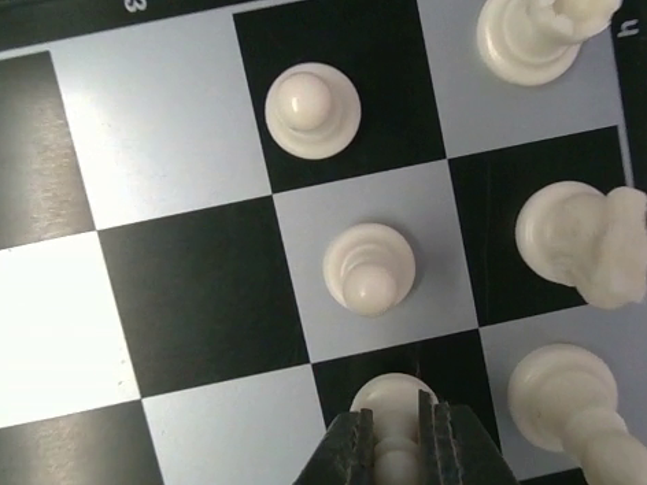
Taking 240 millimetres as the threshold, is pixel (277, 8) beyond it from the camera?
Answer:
no
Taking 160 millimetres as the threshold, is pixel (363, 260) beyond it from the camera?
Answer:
no
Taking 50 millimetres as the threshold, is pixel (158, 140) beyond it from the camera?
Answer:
yes
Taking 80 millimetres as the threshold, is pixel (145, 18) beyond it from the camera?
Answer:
yes
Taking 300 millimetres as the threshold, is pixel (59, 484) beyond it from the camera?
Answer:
no
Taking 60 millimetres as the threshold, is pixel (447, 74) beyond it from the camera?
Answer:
yes
